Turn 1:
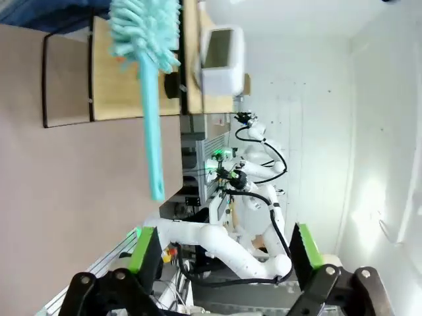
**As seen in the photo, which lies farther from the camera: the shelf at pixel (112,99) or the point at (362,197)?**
The point at (362,197)

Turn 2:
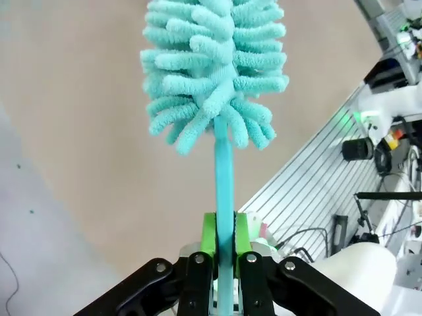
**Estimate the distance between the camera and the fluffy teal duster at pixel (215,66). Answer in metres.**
0.11 meters

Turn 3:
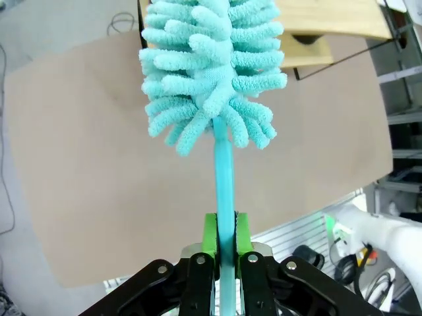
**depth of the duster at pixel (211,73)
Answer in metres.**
0.11 meters

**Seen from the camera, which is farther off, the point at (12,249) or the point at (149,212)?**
The point at (12,249)

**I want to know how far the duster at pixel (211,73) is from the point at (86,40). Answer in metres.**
1.60 meters

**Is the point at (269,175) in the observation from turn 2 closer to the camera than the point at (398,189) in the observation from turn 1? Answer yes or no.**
Yes

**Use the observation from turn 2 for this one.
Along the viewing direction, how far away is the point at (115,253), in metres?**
0.36 meters

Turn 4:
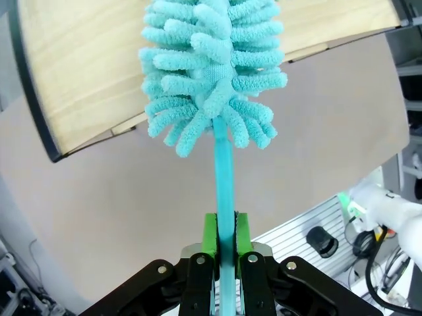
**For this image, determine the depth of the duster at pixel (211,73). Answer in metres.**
0.11 meters

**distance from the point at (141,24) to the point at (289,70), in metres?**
0.45 meters

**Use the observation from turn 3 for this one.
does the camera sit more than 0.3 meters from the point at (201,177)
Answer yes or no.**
Yes

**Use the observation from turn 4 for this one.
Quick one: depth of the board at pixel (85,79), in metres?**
0.16 meters

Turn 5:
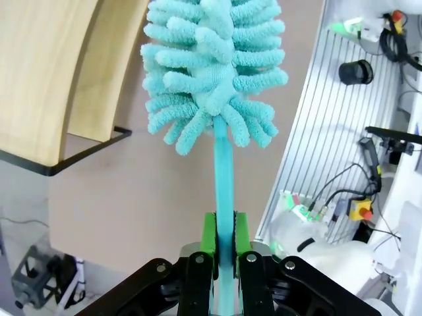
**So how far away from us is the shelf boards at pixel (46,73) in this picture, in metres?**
0.20 meters

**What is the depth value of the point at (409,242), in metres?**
0.57 meters

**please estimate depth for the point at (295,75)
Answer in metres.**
0.56 meters

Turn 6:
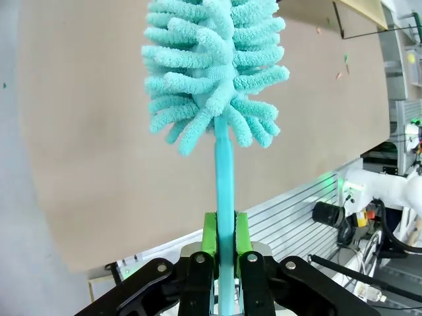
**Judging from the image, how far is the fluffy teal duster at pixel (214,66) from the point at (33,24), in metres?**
0.34 meters

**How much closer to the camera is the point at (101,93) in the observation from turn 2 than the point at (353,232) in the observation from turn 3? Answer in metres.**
0.40 meters

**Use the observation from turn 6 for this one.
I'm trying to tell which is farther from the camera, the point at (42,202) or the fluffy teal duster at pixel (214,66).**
The point at (42,202)

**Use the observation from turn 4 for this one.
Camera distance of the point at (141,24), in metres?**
0.16 meters

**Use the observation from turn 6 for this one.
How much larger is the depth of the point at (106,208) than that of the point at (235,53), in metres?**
0.23 meters

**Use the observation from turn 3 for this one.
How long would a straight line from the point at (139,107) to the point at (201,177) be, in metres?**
0.23 meters

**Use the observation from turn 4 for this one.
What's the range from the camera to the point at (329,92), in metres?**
0.55 meters

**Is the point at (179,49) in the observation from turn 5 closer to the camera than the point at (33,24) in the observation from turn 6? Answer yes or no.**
Yes

